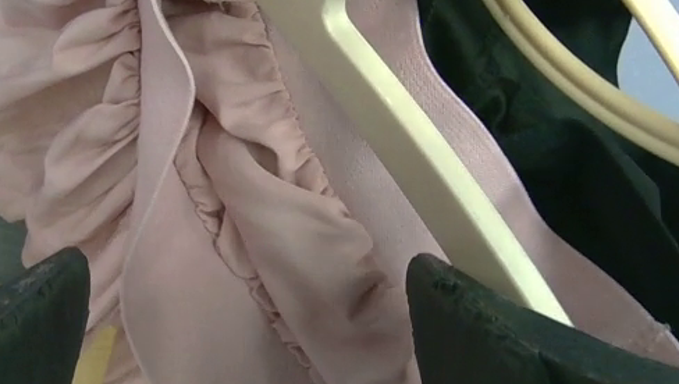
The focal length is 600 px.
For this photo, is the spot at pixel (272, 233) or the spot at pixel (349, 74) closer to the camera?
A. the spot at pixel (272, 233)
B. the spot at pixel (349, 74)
B
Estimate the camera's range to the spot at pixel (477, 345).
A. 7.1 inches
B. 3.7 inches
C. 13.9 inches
B
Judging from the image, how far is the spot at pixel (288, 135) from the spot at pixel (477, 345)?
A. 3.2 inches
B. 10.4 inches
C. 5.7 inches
A
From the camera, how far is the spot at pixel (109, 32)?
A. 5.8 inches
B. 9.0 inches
A
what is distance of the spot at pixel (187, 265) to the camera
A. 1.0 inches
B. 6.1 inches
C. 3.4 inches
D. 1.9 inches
B
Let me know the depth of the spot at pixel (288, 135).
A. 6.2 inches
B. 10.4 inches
A
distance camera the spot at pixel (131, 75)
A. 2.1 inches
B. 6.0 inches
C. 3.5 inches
B
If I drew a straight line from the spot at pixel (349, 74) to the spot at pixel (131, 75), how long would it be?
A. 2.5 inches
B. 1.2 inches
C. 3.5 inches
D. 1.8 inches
A
